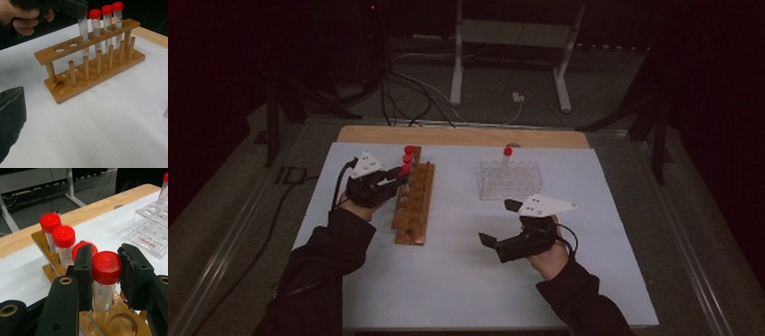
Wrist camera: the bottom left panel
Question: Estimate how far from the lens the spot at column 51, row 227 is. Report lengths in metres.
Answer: 0.152

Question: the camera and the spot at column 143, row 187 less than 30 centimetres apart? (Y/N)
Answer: N

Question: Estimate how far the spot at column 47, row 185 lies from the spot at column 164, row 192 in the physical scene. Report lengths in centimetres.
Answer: 208.8

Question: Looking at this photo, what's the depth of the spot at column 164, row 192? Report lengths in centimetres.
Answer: 28.0

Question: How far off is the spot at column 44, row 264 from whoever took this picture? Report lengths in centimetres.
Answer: 29.1

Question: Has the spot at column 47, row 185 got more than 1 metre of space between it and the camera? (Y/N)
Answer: Y

